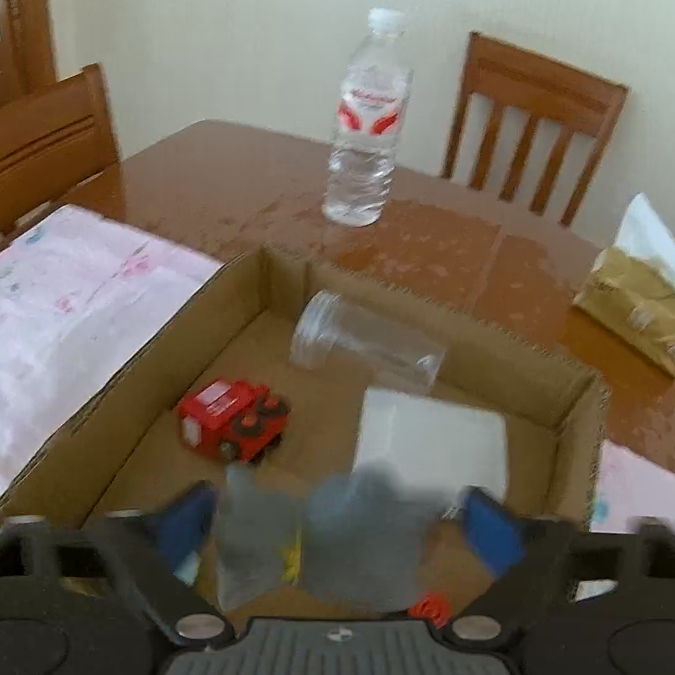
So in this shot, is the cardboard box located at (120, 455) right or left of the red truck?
left
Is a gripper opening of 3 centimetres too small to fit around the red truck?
yes
